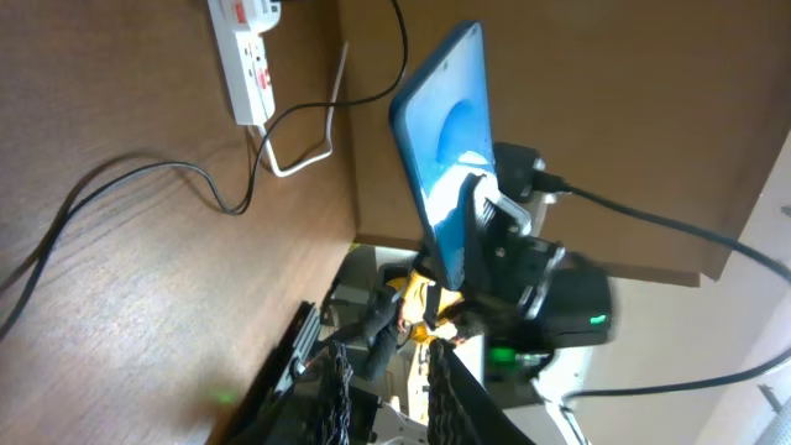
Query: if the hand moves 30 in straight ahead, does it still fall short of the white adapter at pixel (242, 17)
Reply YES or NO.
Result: NO.
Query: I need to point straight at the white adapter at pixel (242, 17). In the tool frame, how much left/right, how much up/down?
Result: Go 15.2 cm left and 8.1 cm up.
